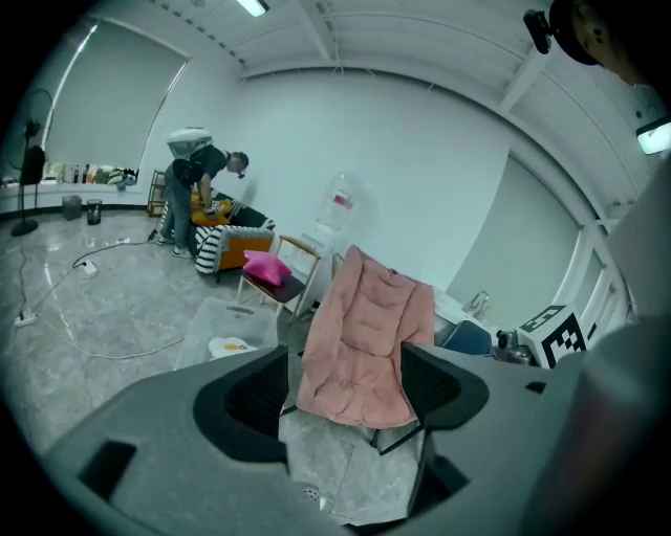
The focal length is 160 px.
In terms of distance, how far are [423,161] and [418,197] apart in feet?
1.088

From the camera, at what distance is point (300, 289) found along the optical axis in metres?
1.103

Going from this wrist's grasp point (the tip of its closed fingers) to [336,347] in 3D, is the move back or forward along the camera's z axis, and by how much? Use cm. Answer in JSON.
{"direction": "forward", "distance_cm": 46.9}

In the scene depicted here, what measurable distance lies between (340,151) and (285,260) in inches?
45.69

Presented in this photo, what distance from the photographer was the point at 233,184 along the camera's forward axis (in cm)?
175.9

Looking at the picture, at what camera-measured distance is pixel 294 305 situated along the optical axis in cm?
140.8

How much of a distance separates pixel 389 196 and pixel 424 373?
4.700 feet

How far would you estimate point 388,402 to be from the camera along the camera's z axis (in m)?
0.530

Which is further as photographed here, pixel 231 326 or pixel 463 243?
pixel 463 243

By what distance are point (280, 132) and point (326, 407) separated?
2.416m

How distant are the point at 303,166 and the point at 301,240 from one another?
83.4 cm

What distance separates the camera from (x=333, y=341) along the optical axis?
0.557 metres

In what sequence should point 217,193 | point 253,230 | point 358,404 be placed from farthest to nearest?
point 217,193, point 253,230, point 358,404

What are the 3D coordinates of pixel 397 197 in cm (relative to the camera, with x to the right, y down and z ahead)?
(48.1, -61.3, 125.0)

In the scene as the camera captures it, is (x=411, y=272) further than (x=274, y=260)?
Yes

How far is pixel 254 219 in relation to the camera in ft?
5.454

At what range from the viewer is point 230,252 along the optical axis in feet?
3.968

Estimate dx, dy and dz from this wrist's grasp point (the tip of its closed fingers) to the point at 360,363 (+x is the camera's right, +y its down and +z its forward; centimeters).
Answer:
(8.7, 43.7, 63.0)

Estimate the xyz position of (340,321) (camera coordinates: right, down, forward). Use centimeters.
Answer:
(-0.6, 24.4, 70.0)

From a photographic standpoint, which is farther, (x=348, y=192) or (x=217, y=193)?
(x=217, y=193)

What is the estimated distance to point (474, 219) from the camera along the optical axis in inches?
43.25

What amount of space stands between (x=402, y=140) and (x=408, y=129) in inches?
5.71

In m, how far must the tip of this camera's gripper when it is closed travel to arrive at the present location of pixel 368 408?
0.612

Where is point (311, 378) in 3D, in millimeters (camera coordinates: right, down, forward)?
(-94, 347, 436)

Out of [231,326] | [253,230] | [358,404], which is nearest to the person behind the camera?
[358,404]

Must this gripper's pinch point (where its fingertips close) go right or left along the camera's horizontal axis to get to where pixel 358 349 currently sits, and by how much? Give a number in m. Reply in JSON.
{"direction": "right", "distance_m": 0.082}

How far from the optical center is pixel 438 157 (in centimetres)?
108.1
